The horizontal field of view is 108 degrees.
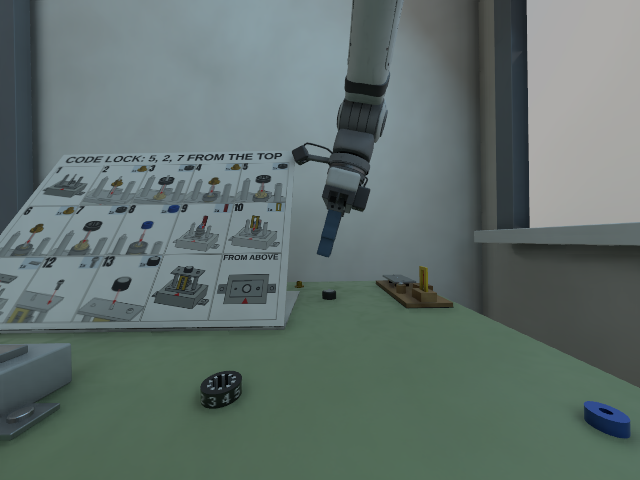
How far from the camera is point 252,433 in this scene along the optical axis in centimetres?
12.5

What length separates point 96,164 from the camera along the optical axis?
0.405 metres

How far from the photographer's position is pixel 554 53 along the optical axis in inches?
18.18

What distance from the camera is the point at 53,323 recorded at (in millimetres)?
272

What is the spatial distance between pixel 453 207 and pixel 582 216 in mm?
292

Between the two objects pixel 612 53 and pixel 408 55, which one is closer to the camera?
pixel 612 53

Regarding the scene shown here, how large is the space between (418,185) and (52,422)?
0.768 meters

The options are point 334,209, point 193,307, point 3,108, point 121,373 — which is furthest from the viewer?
point 3,108

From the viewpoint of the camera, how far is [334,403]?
14.7 centimetres

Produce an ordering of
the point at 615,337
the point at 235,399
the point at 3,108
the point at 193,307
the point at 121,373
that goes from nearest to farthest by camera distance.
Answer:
the point at 235,399 < the point at 121,373 < the point at 193,307 < the point at 615,337 < the point at 3,108

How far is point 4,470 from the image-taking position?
0.107 meters

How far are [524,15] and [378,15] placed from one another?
54.0cm

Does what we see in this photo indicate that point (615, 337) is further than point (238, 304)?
Yes

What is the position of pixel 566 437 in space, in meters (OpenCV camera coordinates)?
(0.128, 0.102, 0.120)

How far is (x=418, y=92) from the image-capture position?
2.277 ft

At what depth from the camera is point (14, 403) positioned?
14.1 centimetres

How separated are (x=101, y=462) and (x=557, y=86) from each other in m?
0.785

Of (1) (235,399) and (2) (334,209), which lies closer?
(1) (235,399)

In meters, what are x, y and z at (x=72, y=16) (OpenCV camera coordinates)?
(-0.740, -0.668, 0.692)

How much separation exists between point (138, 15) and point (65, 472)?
106.4 centimetres

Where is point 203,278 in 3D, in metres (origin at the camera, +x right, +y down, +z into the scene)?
(-0.150, 0.049, 0.297)

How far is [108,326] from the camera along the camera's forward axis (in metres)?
0.269

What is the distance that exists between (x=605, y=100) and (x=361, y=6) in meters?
0.444
